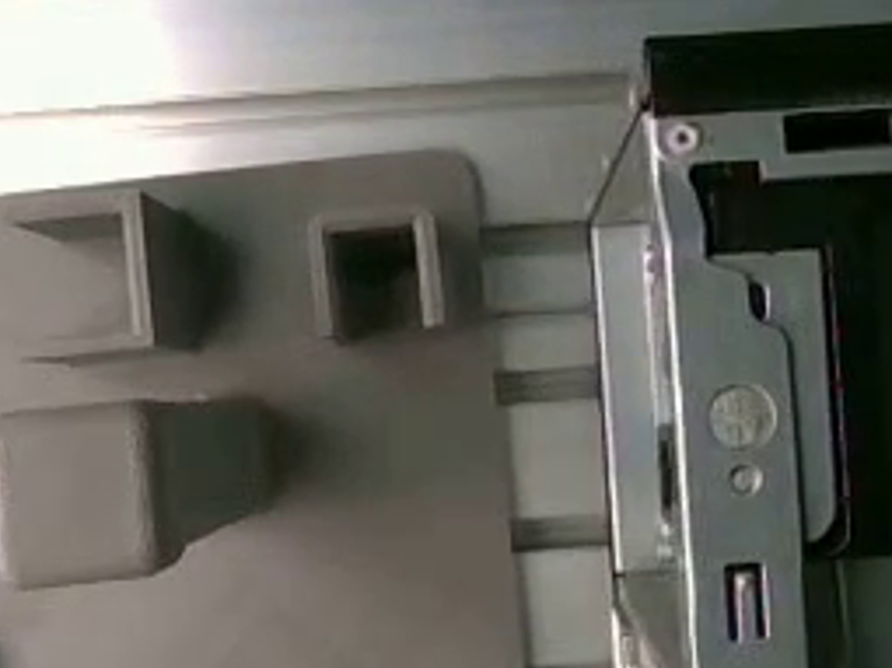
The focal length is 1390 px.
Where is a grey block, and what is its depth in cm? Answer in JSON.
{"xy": [99, 491], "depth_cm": 22.7}
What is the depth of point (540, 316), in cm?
37.5
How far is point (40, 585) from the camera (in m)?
0.229
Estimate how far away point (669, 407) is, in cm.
20.7
